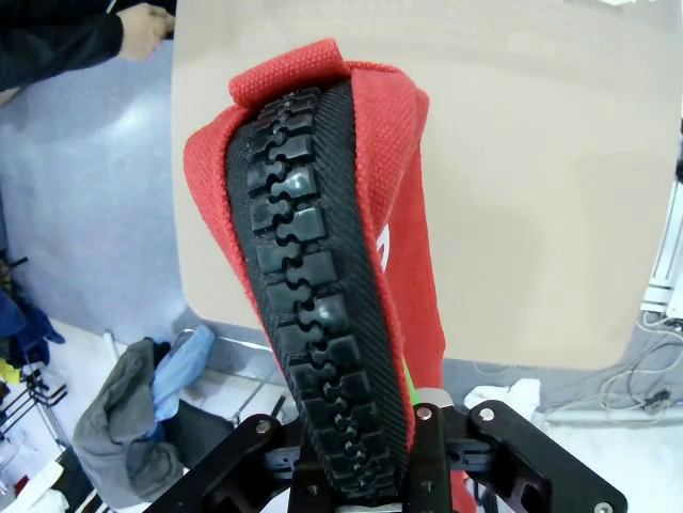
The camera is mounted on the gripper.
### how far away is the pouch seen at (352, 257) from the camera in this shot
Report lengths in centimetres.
6.6 cm

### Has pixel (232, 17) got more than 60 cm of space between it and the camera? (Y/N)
N

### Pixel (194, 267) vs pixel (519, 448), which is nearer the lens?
Pixel (519, 448)

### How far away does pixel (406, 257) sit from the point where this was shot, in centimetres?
15.2 cm

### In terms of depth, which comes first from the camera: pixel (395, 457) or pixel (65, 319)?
Pixel (395, 457)

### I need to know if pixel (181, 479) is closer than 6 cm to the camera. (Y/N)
N

